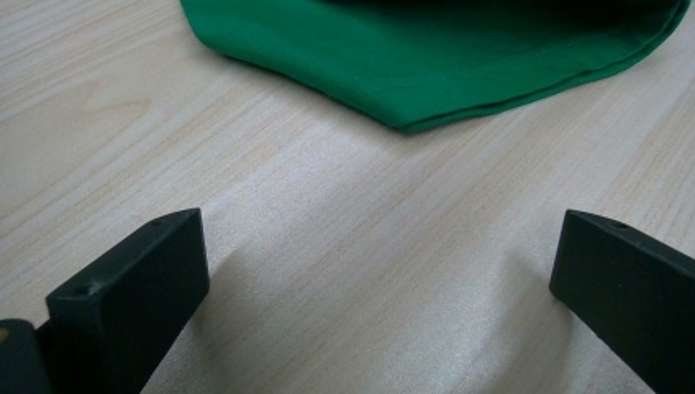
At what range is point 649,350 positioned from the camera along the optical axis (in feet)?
0.206

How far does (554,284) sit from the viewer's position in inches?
3.67

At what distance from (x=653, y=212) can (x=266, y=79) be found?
0.434ft

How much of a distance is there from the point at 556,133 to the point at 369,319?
0.088 metres

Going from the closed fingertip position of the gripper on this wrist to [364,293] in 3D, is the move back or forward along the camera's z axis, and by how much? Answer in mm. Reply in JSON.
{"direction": "back", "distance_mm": 18}

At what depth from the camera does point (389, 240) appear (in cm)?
10.2

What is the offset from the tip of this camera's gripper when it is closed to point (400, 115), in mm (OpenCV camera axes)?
(8, -34, 1)

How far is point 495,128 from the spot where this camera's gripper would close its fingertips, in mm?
51

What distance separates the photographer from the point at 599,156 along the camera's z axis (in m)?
0.115

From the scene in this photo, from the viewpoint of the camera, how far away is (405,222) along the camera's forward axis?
0.104 meters

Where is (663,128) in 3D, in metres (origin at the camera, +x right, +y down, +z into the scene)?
(0.107, -0.023, 0.120)

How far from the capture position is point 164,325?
66 millimetres

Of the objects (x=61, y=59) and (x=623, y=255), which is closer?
(x=623, y=255)

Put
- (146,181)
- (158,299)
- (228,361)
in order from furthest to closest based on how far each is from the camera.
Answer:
(146,181)
(228,361)
(158,299)

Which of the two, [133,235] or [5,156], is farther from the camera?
[5,156]

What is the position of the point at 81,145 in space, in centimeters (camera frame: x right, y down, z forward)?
(-8.8, -1.7, 11.6)

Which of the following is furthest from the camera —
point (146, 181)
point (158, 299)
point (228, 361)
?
point (146, 181)

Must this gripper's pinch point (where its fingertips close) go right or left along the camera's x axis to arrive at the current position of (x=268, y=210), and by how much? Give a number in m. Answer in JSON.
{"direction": "left", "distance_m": 0.033}

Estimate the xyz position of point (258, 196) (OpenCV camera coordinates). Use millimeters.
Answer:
(-27, 0, 108)

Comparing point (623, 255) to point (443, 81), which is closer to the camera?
point (623, 255)

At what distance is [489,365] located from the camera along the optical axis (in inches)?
3.43

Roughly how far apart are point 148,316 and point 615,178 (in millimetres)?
132

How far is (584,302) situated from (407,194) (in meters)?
0.052

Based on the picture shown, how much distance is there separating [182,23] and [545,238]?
0.504 feet

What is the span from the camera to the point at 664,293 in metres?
0.060

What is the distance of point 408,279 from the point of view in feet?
0.317
